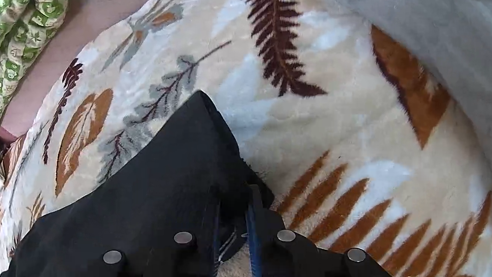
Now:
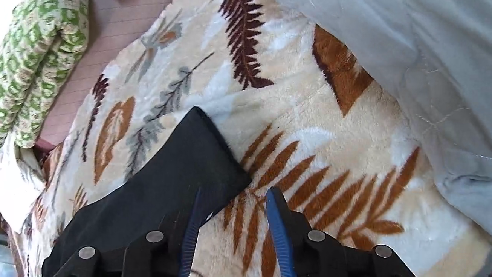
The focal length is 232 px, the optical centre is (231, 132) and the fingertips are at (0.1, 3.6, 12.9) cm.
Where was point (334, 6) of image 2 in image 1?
[443, 10]
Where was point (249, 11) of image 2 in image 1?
out of view
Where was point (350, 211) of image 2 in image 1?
[431, 269]
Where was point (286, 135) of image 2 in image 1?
[352, 169]
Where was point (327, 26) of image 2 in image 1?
[402, 31]
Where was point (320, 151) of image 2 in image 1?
[396, 194]
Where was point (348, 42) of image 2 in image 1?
[439, 57]
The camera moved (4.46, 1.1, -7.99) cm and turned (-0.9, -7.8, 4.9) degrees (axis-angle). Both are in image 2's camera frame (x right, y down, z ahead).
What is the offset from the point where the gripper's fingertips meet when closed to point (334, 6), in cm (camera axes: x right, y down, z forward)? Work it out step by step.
Match in image 1: (443, 10)
Lens distortion: too large to triangulate
Depth ≈ 13.8 cm
Right of the camera ≈ 7.4 cm
Down from the camera ≈ -9.0 cm
From the fingertips = (right, down, depth) − fingertips = (7.4, -9.0, 13.8) − (0.1, 3.6, 12.9) = (7.3, -12.6, 0.9) cm
Between the fingers? no
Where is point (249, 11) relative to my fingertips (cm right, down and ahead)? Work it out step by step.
Match in image 1: out of view, so can't triangulate
Depth ≈ 28.7 cm
Right of the camera ≈ 2.5 cm
Down from the camera ≈ -16.5 cm
From the fingertips = (right, down, depth) − fingertips = (2.5, -16.5, 28.7) − (0.1, 3.6, 12.9) = (2.4, -20.1, 15.8) cm
Between the fingers? no
